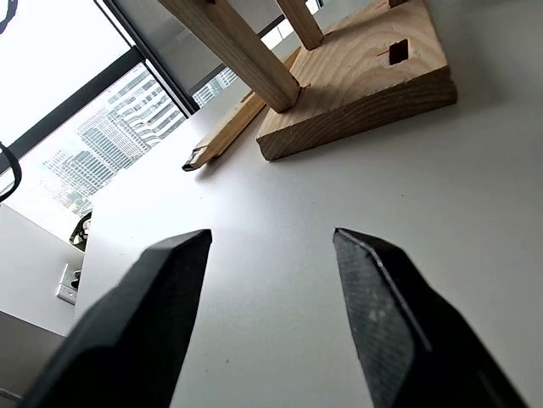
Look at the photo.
Question: Camera-to-point (226,60) range?
Answer: 20.2 cm.

Question: Camera-to-board at (365,81) range?
Answer: 18.2 cm.

Question: Camera-to-point (258,204) range?
Answer: 19.8 cm.

Question: Camera-to-point (286,334) range?
Answer: 11.8 cm.

